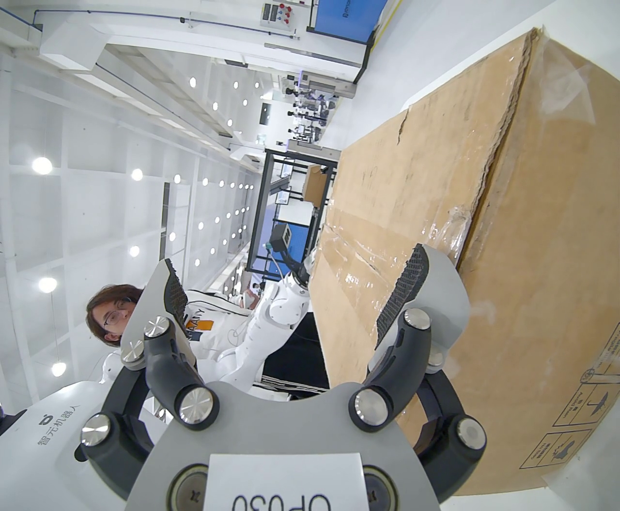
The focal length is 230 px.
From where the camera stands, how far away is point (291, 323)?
55.0 cm

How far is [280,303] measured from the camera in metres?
0.533

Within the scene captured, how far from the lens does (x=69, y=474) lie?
0.289m

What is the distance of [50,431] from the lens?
321 millimetres

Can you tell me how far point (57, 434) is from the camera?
0.321 metres

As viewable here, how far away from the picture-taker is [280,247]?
18.16 inches

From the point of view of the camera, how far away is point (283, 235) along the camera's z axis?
1.478 ft

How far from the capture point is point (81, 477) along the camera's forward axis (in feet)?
0.965

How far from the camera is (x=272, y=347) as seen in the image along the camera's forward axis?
616 millimetres
